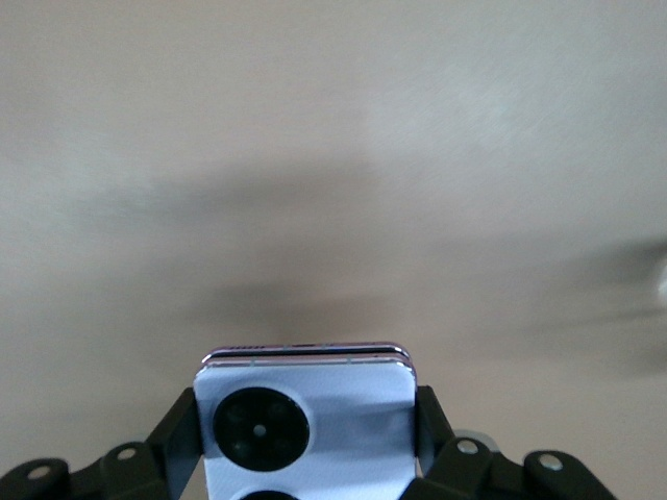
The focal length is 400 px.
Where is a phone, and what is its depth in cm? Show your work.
Position in the image: (305, 418)
Endpoints: (200, 421), (413, 421)
Span in pixels = 413 - 200 = 213 px
Real span: about 7.6 cm
Depth = focal length * real span / span in pixels = 400 * 7.6 / 213 = 14.3 cm
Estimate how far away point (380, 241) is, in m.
0.283
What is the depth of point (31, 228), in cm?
30.2
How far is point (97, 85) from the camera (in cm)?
27.5
